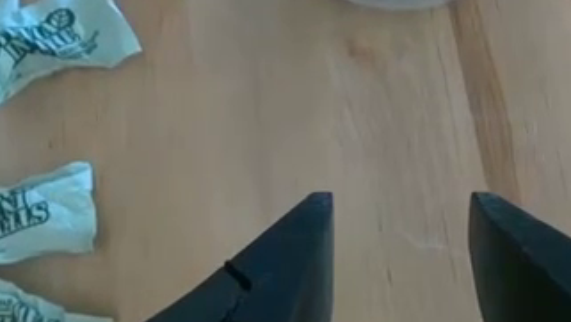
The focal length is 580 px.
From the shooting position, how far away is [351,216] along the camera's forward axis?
0.598ft

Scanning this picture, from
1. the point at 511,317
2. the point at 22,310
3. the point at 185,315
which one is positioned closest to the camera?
the point at 185,315

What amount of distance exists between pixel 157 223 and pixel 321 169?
53mm

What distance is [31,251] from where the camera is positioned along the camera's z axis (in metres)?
0.18

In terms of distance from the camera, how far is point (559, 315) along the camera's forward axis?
0.07 m

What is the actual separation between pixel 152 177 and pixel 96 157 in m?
0.02

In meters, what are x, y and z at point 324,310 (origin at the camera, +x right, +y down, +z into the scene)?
(0.007, 0.024, 0.094)

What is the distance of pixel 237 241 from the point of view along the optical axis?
0.18 metres

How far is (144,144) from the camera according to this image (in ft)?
0.63

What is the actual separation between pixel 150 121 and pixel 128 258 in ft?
0.14

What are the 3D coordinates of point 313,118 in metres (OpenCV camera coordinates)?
(0.010, -0.014, 0.188)

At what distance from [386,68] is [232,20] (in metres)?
0.05

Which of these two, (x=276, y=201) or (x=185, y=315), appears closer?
(x=185, y=315)

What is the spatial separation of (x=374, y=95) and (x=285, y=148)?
3.4 centimetres

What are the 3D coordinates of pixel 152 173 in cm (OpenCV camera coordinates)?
(-4.1, 0.4, 19.1)

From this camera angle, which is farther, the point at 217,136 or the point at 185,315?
the point at 217,136

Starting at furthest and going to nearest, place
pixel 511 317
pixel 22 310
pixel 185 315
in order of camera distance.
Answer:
pixel 22 310, pixel 511 317, pixel 185 315

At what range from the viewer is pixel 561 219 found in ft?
0.57

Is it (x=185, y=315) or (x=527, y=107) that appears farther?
(x=527, y=107)

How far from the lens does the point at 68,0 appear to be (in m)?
0.20

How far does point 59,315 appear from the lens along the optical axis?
180mm

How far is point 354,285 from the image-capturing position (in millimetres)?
179

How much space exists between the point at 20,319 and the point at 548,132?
169mm
